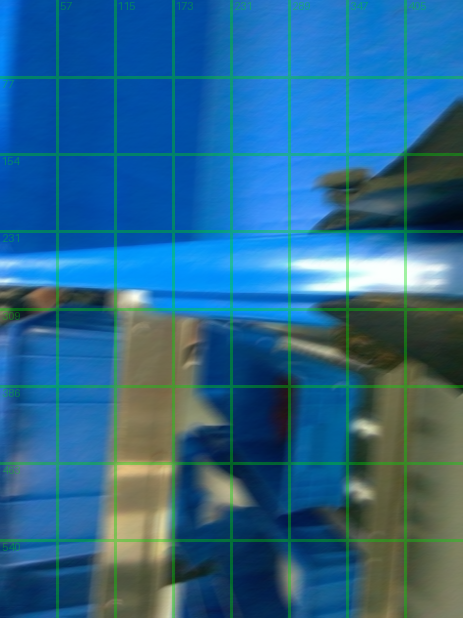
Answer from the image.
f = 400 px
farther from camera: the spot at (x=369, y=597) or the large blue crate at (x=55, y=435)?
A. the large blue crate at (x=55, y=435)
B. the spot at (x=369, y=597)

B

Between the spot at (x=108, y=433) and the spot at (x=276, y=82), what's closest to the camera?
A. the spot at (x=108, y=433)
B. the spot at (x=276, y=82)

B

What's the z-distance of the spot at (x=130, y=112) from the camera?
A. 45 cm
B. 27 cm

B

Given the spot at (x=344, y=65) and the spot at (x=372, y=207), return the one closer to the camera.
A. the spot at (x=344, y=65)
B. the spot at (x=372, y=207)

B

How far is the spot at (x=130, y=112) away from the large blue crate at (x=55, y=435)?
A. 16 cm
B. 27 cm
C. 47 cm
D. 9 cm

C

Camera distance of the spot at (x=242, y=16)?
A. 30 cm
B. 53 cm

A

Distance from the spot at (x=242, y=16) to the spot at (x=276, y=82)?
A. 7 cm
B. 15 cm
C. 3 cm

A

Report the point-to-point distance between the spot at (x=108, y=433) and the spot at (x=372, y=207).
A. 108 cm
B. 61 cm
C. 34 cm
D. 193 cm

B

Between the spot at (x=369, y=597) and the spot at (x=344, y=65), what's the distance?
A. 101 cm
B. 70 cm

A

